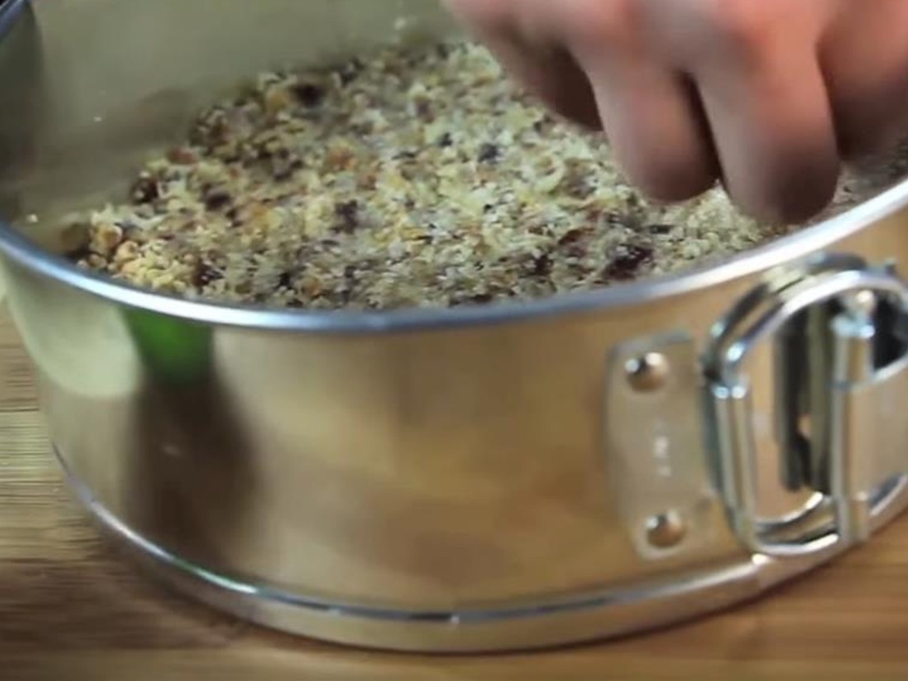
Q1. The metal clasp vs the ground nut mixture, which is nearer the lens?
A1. the metal clasp

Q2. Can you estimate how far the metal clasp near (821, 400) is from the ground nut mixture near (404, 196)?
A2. about 16.2 centimetres

